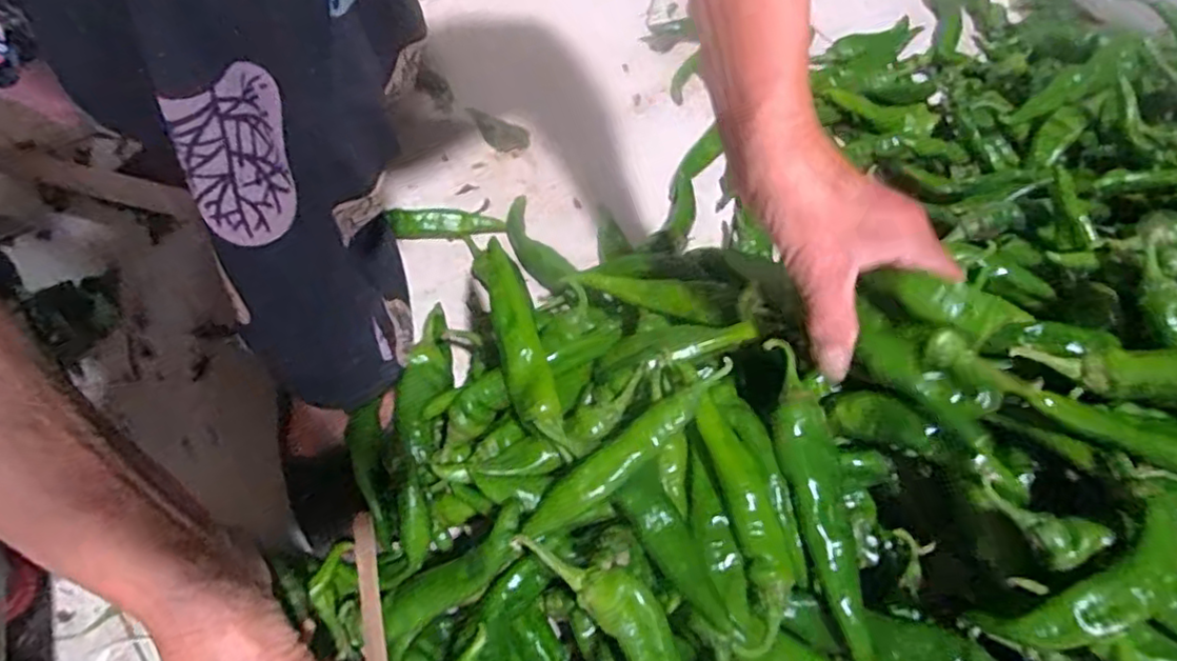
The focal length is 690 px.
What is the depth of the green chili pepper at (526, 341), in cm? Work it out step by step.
Opposite edges: (491, 239), (567, 463)
Real size ≈ 13.9 cm
Apparent size = √((567 - 491)² + (463 - 239)²) = 237 px
Depth = focal length · real size / apparent size = 690 · 13.9 / 237 = 40.5 cm
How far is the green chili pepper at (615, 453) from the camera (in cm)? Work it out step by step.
Opposite edges: (523, 536), (732, 364)
Real size ≈ 14.0 cm
Apparent size = √((732 - 523)² + (536 - 364)²) = 271 px
Depth = focal length · real size / apparent size = 690 · 14.0 / 271 = 35.6 cm
